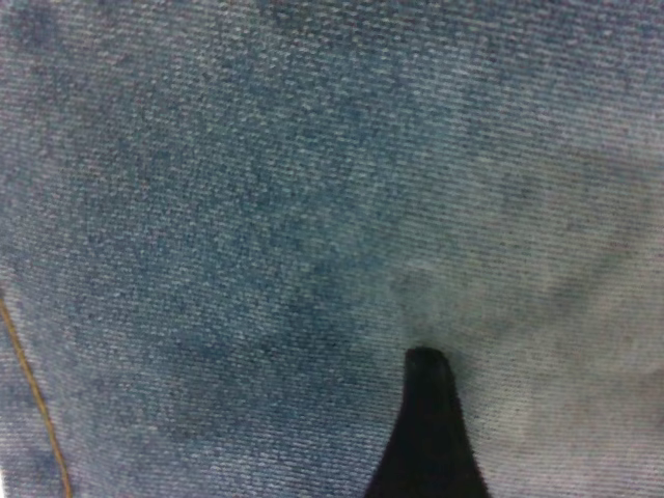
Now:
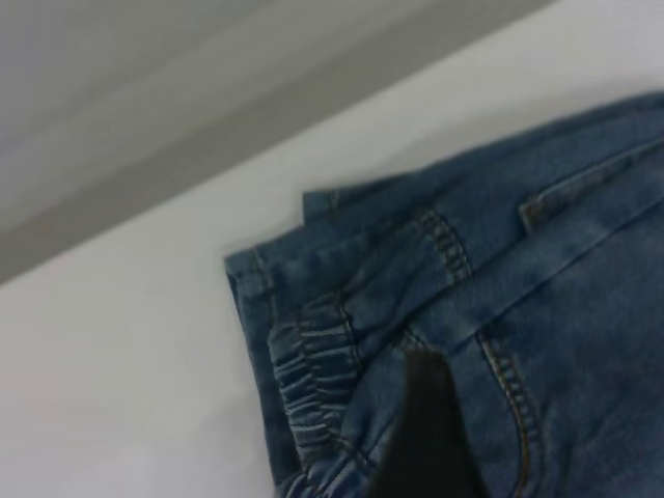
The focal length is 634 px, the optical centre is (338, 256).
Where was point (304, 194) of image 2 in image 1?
out of view
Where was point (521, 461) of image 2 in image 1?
out of view
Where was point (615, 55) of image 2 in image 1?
out of view
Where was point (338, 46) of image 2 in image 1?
out of view
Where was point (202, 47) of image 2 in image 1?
out of view
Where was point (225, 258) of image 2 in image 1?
out of view
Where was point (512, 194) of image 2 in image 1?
out of view
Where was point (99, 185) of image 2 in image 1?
out of view
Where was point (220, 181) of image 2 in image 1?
out of view
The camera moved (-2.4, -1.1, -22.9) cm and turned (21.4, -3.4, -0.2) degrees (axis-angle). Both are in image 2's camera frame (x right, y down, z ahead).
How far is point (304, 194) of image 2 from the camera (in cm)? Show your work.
Match in image 1: out of view, so can't triangulate
Estimated depth ~ 35.8 cm
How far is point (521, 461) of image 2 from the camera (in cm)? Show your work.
Match in image 1: out of view, so can't triangulate
Estimated depth ~ 31.0 cm
